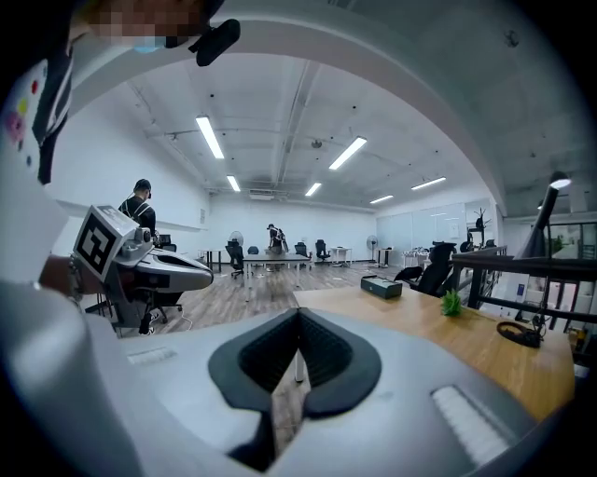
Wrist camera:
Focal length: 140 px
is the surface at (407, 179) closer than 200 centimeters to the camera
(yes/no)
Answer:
no
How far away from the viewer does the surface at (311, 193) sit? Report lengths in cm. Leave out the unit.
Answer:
510.2
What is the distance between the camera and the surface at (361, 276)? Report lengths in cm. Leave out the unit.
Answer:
434.0
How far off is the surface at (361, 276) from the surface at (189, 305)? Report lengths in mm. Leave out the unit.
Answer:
4611
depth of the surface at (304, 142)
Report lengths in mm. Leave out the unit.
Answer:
3286
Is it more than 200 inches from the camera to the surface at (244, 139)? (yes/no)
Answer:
no
